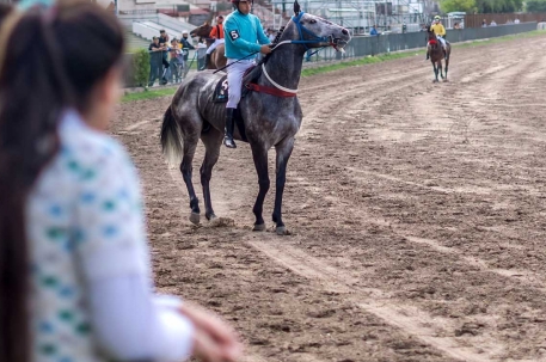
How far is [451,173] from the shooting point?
48.5 feet

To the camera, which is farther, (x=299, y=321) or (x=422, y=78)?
(x=422, y=78)

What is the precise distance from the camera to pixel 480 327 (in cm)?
745

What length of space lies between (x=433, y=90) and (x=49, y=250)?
28.0 metres

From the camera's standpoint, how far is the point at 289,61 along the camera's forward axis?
35.6 feet

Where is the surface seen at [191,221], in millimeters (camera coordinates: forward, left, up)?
(11349, 839, -419)

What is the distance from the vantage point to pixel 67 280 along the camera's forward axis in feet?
6.99

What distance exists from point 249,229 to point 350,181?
138 inches

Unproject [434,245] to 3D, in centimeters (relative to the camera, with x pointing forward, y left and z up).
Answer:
(1018, -148, -59)

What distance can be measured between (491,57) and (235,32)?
125ft

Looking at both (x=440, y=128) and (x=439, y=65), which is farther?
(x=439, y=65)

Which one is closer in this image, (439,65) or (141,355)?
(141,355)

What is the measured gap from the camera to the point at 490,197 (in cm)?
1281

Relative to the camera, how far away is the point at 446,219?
11512mm

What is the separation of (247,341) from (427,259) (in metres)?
2.83

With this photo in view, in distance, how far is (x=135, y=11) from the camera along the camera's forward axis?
202 feet

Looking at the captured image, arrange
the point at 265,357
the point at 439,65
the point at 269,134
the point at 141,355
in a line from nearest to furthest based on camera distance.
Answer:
1. the point at 141,355
2. the point at 265,357
3. the point at 269,134
4. the point at 439,65

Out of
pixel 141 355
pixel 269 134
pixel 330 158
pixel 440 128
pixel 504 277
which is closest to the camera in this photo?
pixel 141 355

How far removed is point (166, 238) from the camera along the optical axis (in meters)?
10.8

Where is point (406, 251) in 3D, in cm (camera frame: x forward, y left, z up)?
(996, -120, -63)

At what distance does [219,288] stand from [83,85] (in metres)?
6.51

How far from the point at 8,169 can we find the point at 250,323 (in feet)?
18.6

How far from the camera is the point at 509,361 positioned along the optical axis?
6.74m
